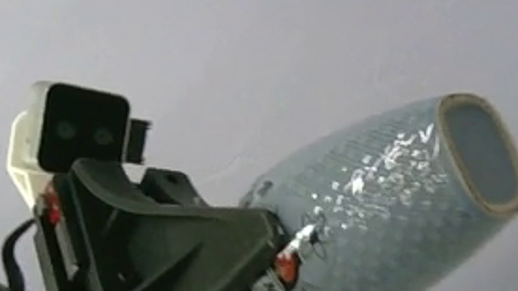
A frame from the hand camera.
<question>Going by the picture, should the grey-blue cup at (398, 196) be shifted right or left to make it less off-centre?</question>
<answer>left</answer>
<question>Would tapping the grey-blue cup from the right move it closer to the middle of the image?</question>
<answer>yes</answer>
